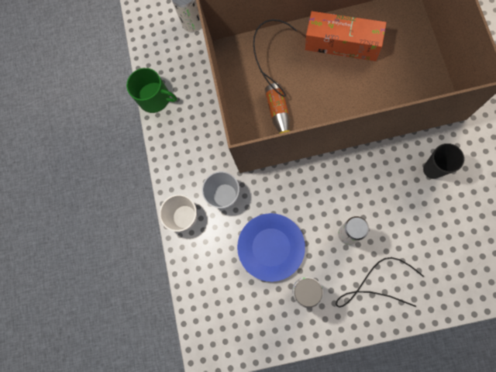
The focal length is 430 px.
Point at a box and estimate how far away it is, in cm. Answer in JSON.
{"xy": [345, 36], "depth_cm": 110.0}
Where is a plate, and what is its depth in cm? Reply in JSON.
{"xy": [270, 247], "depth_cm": 107.7}
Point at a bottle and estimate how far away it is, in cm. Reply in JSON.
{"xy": [277, 108], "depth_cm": 110.6}
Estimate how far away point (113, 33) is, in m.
2.036
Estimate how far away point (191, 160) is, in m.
1.149
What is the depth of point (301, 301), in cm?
90.8
